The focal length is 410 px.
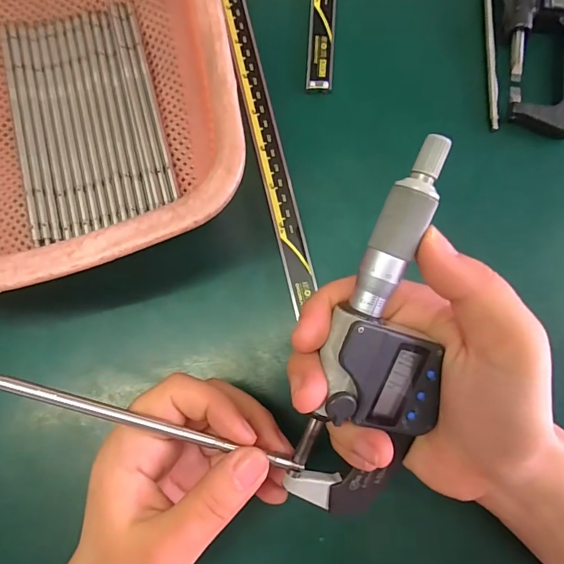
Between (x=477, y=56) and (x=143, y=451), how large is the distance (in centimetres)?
30.2

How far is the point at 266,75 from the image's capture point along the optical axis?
0.275 meters

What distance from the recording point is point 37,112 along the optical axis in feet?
0.895

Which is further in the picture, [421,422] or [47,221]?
[47,221]

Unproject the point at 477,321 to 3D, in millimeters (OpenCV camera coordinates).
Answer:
(72, 15, 150)

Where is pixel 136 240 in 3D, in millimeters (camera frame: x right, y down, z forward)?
(-64, -18, 185)

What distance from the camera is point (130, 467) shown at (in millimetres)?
163

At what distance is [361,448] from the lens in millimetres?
159

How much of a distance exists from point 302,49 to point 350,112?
51mm

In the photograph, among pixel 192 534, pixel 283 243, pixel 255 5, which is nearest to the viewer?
pixel 192 534

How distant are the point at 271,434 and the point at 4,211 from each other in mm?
217

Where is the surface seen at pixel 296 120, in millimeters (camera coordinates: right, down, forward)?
(9, -101, 271)

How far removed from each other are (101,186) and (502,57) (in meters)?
0.262

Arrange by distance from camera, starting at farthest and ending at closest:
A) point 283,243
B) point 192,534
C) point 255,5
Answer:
point 255,5, point 283,243, point 192,534

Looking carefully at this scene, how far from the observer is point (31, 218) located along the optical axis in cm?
25.8

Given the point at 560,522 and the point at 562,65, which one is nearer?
the point at 560,522

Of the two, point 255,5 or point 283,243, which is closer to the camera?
point 283,243

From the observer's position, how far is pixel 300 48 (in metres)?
0.279

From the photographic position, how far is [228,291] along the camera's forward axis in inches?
10.13

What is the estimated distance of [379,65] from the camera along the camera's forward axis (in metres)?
0.280

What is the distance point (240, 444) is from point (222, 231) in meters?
0.136

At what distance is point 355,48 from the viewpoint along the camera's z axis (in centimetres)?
28.2

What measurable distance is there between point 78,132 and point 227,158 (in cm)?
13.6
